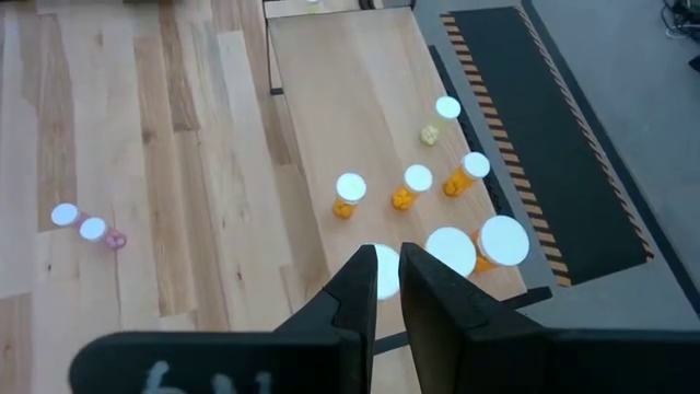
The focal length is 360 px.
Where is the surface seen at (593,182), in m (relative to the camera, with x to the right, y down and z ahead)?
(1.116, -0.071, 1.639)

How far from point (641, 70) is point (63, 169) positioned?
102.37 inches

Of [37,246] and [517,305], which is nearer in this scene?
[517,305]

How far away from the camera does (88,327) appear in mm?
424

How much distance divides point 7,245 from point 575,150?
1.977m

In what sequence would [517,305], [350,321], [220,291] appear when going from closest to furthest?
[350,321] < [517,305] < [220,291]

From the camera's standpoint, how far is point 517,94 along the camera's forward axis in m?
1.766

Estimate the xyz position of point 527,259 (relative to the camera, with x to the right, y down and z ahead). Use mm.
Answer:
(708, 254, 1438)

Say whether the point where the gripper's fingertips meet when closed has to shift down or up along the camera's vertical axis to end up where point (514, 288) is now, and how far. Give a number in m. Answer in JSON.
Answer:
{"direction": "down", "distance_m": 0.075}

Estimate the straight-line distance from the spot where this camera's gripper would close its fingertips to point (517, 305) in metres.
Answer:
0.290

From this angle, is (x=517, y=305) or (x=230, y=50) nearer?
(x=517, y=305)

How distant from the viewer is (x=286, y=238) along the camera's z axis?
0.499m

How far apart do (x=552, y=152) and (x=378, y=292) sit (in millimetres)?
1687

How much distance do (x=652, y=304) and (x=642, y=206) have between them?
45.1 centimetres

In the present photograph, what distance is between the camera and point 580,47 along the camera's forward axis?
1974 millimetres

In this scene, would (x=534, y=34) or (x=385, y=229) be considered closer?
(x=385, y=229)

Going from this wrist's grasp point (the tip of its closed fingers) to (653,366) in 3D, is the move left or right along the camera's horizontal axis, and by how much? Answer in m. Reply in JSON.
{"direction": "right", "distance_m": 0.019}

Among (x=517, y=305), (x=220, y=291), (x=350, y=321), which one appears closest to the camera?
(x=350, y=321)

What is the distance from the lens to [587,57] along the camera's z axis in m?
1.953

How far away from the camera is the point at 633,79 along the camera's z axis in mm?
1942

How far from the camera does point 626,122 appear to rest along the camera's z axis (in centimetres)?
182.0

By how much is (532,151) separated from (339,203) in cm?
156.8

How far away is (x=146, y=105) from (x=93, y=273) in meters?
0.254

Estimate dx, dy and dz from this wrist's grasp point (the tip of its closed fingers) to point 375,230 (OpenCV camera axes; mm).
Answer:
(12, 15, 259)

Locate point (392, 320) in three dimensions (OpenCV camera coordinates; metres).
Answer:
(0.037, 0.117, 0.337)

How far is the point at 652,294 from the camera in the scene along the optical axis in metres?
1.470

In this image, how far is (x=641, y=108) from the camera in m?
1.867
